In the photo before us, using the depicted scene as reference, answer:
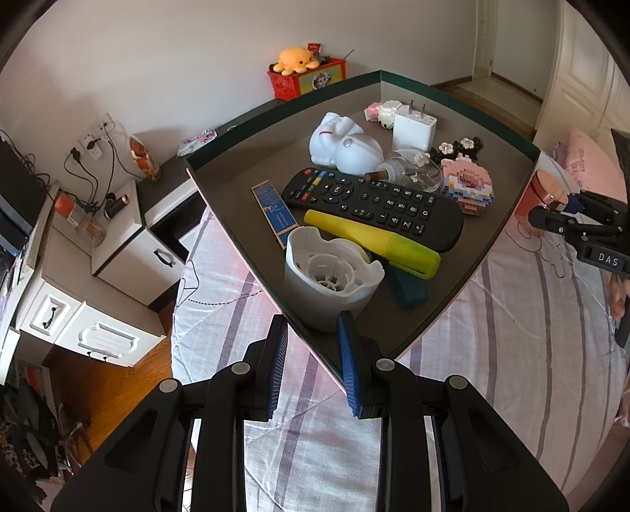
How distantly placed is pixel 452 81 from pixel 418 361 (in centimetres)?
296.7

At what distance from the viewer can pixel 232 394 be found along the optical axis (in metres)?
0.06

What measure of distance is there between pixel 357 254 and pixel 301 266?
0.03m

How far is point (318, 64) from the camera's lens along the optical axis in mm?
821

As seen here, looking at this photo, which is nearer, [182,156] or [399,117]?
[399,117]

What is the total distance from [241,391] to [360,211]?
136 mm

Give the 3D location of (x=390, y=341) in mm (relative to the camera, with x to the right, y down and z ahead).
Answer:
(51, 52, 141)

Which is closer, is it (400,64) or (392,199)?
(392,199)

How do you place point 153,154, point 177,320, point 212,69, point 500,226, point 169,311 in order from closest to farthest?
point 500,226
point 177,320
point 212,69
point 153,154
point 169,311

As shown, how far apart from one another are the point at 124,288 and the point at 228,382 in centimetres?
102.5

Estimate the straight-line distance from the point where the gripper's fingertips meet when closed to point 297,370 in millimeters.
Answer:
42

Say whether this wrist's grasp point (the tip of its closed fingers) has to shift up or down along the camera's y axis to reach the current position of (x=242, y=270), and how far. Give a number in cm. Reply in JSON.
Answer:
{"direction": "up", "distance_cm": 2.5}

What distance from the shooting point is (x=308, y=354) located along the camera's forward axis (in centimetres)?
15.1

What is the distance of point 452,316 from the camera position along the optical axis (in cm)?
14.6

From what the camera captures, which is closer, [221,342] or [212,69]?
[221,342]

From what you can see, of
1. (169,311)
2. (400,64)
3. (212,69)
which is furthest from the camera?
(400,64)

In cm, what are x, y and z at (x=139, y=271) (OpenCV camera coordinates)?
(-67.1, 5.0, 79.0)

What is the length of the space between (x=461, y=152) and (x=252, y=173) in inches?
8.53

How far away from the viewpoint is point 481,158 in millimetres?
201

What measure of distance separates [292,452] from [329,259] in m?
0.12

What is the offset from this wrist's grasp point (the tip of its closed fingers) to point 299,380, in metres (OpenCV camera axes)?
(-0.006, 0.044, 0.012)

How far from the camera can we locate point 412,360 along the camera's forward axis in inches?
5.43

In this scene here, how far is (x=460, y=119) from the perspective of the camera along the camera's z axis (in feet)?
0.67

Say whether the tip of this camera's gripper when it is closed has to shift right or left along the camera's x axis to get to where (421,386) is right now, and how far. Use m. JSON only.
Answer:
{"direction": "right", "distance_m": 0.039}

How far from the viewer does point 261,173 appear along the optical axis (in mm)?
236

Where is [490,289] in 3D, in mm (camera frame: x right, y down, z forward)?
(140, 23, 149)

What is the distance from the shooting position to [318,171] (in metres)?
0.20
